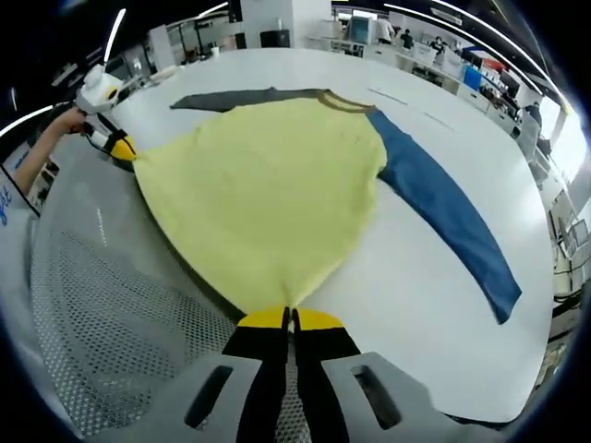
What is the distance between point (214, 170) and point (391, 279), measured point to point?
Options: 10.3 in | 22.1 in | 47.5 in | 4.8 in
10.3 in
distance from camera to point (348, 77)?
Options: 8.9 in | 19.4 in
19.4 in
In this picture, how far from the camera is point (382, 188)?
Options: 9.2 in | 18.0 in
9.2 in
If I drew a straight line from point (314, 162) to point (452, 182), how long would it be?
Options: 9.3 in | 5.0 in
9.3 in
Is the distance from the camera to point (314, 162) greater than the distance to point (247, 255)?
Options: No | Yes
Yes
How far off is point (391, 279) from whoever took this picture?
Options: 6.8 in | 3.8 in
6.8 in
